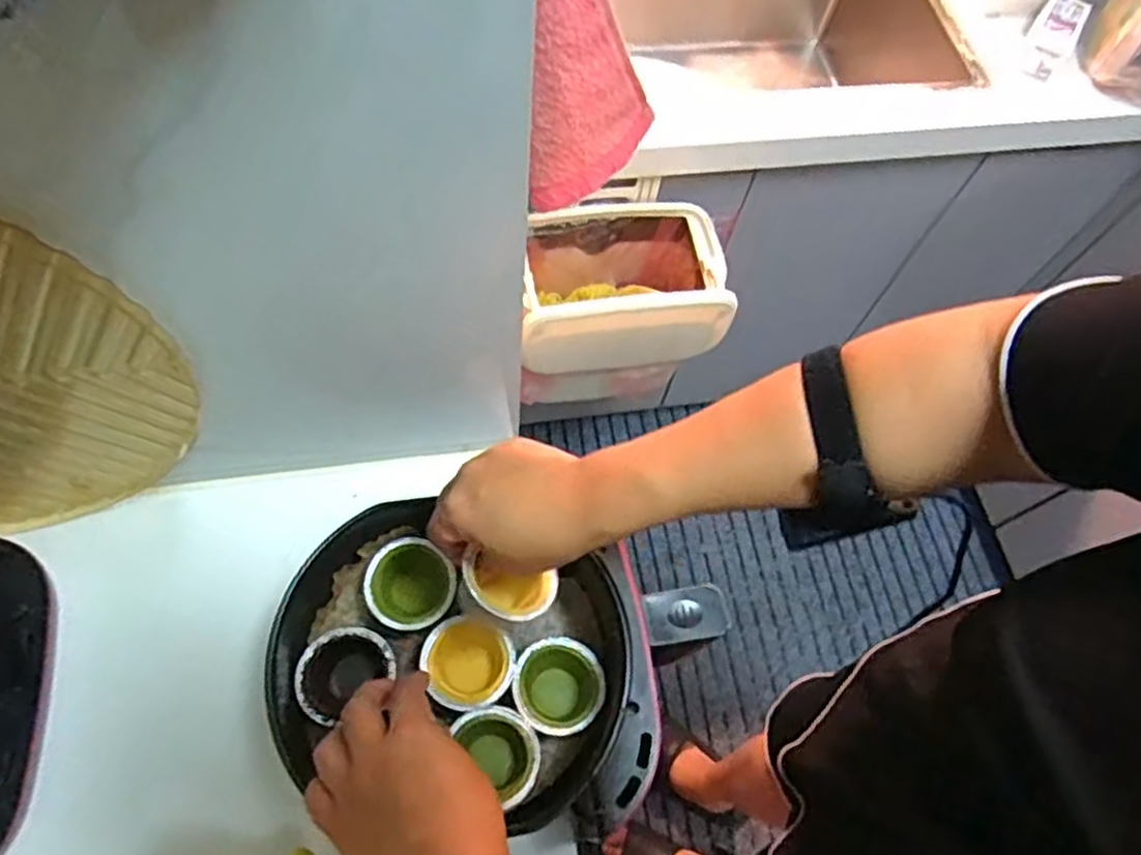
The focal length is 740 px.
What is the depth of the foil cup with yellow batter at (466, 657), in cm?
52.8
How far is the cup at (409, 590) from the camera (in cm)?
54.0
